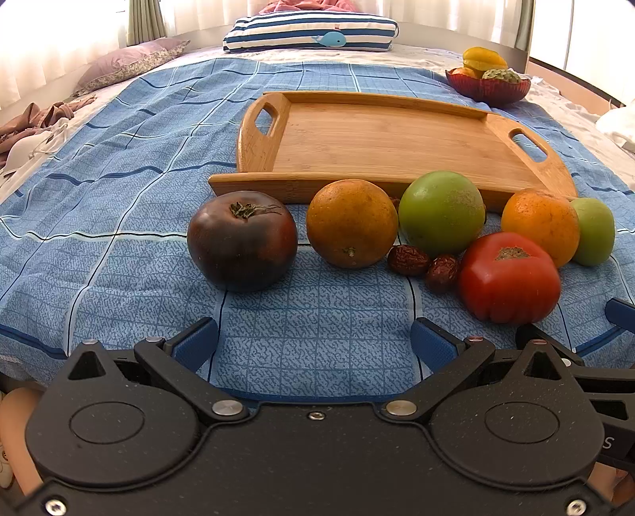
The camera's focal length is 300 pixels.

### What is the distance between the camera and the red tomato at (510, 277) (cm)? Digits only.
12.8

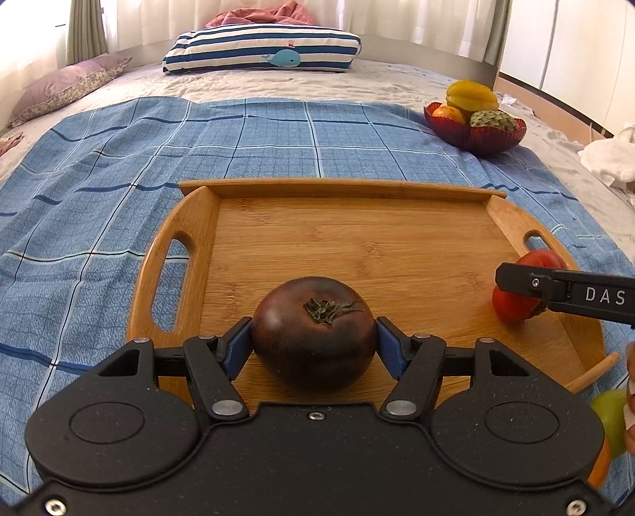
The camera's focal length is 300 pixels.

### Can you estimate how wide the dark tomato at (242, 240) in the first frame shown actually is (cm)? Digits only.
6.1

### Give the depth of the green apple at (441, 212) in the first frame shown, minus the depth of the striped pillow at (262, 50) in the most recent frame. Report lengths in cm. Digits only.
-65.6

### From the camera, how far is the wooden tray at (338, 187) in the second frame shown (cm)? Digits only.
28.3

